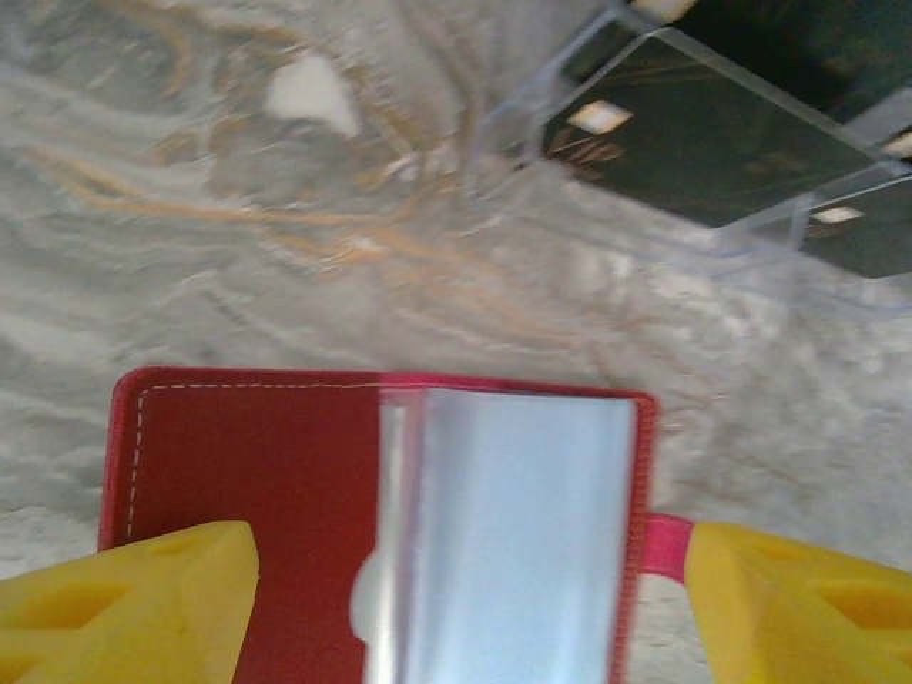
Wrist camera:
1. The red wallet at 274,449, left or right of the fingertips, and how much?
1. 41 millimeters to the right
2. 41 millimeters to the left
2
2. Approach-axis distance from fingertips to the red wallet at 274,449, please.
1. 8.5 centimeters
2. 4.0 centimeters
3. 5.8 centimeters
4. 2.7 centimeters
4
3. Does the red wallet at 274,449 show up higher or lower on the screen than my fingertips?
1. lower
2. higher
2
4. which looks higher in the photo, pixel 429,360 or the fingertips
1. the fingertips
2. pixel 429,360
2
